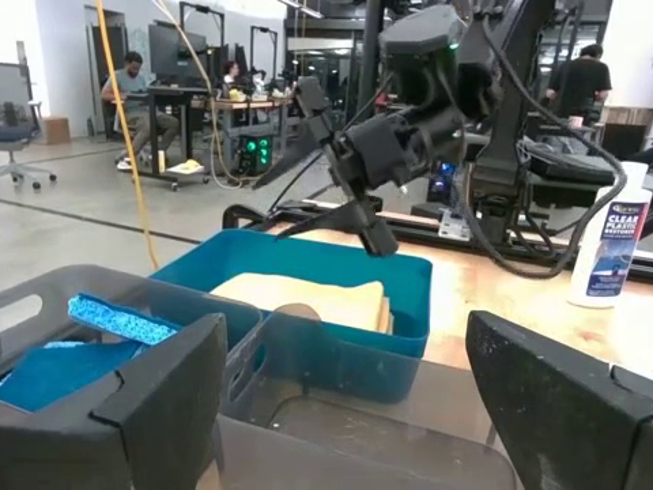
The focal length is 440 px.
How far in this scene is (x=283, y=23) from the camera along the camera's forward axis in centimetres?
503.6

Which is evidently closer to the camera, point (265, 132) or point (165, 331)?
point (165, 331)

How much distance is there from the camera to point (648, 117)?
4685mm

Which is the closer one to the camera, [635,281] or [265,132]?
[635,281]

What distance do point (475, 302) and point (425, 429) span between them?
25.0 cm

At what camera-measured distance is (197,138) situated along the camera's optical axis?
4.744 meters

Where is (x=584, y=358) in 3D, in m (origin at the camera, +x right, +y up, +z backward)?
(0.045, -0.020, -0.080)

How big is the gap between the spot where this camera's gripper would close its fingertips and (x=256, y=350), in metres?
0.212

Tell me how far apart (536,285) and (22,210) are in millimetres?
3727

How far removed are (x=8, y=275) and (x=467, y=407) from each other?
8.671ft

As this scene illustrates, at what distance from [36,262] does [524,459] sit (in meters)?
2.897

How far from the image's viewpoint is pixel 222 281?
1.749 ft

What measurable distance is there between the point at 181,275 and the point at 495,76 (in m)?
0.373

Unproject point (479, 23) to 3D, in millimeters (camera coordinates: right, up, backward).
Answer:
(162, 235, -477)

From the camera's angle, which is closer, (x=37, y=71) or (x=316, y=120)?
(x=316, y=120)

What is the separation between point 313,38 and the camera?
16.316 feet

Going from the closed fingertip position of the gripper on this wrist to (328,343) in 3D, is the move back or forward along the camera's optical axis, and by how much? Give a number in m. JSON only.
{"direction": "forward", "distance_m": 0.234}

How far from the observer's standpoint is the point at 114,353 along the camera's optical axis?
317 millimetres

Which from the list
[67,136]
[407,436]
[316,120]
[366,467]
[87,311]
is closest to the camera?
[366,467]

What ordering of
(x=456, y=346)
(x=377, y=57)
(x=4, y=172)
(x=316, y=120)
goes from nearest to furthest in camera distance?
(x=316, y=120) < (x=456, y=346) < (x=377, y=57) < (x=4, y=172)

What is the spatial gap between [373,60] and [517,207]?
0.637m

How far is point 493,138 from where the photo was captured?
0.674 meters

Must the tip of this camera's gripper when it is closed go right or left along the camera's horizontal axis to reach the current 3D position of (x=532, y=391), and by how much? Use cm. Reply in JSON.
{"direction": "right", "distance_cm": 3.4}

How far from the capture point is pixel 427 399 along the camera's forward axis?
335 mm

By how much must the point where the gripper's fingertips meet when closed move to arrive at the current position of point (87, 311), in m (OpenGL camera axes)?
(-0.165, -0.024, -0.176)

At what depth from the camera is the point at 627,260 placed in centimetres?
55.1

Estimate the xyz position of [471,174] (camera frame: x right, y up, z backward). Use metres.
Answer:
(0.224, 0.109, -0.698)
